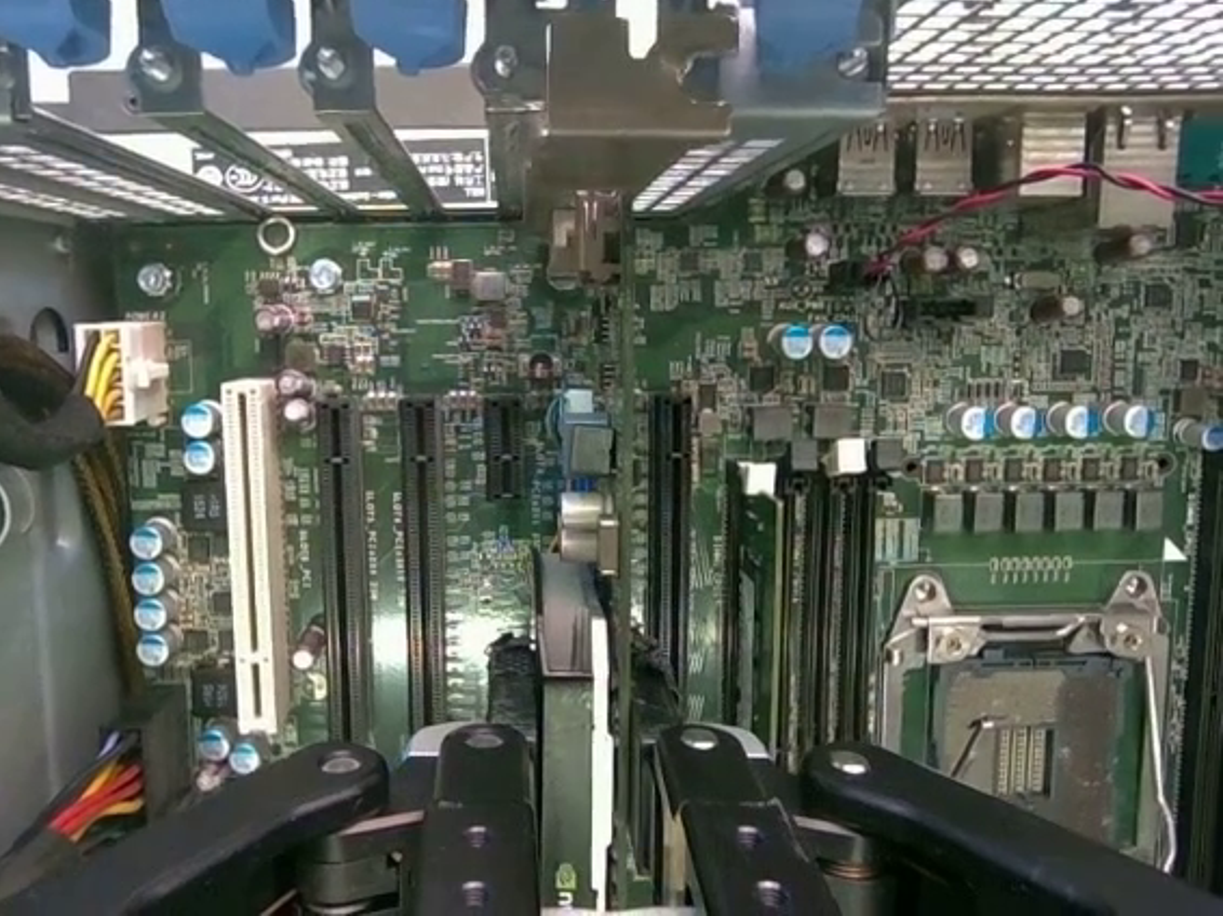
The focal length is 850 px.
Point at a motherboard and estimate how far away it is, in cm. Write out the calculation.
Location: (899, 495)
Edge pixels: (128, 436), (1195, 538)
Size in pixels = sqrt((1195 - 128)**2 + (538 - 436)**2) = 1072 px
True size ~ 27.5 cm
Distance from the camera = focal length * true size / size in pixels = 850 * 27.5 / 1072 = 21.8 cm
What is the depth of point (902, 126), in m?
0.19
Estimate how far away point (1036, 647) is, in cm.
22.0
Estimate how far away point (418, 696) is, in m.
0.22
